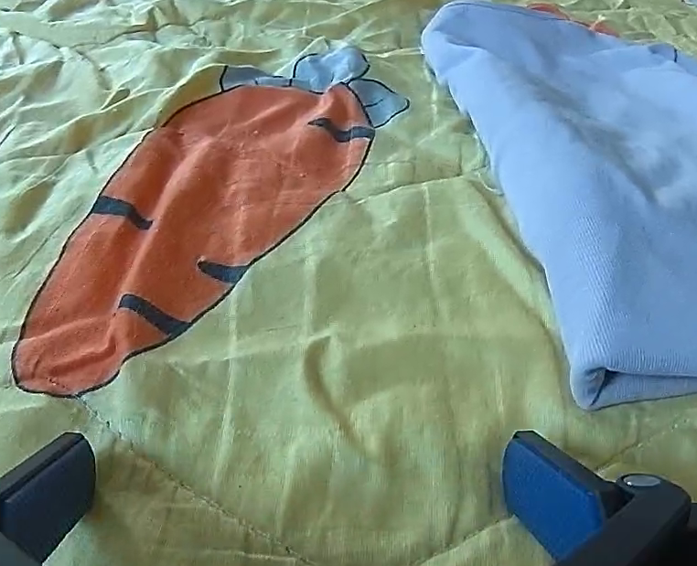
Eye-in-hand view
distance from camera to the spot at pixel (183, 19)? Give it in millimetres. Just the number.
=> 382
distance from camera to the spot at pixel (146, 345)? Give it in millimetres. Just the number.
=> 176
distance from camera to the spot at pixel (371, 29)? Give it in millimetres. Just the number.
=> 384
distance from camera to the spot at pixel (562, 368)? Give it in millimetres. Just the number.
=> 180
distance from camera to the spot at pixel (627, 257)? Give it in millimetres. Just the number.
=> 174
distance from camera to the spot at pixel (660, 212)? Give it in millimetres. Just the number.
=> 189
